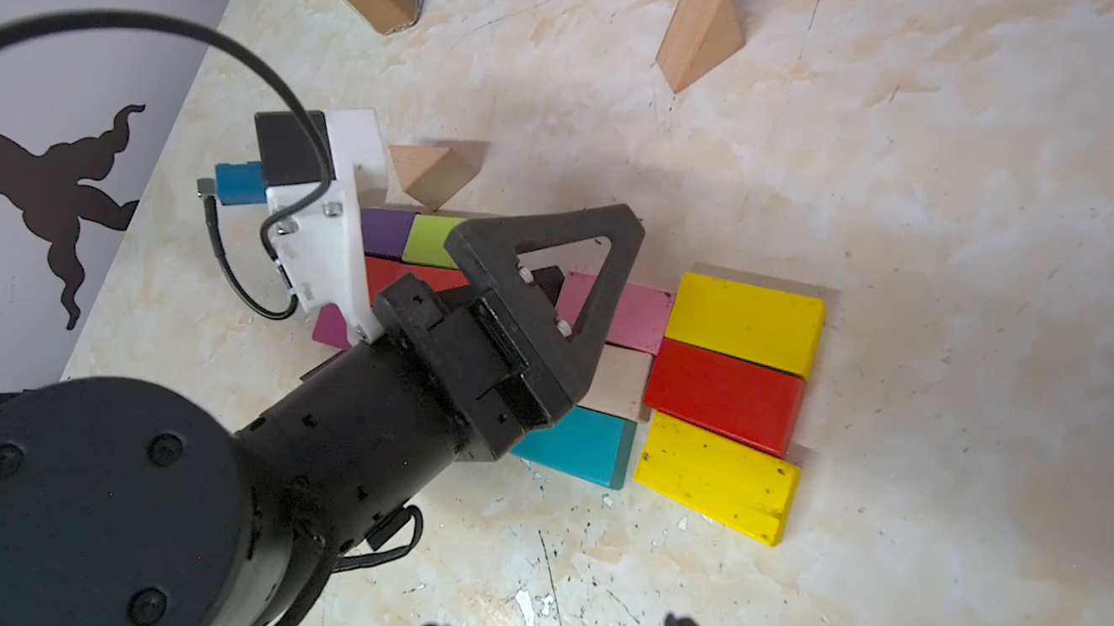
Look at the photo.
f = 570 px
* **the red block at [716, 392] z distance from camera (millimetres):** 243
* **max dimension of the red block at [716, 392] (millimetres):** 62
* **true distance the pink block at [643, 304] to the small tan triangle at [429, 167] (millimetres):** 162
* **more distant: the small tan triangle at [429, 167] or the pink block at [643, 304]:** small tan triangle
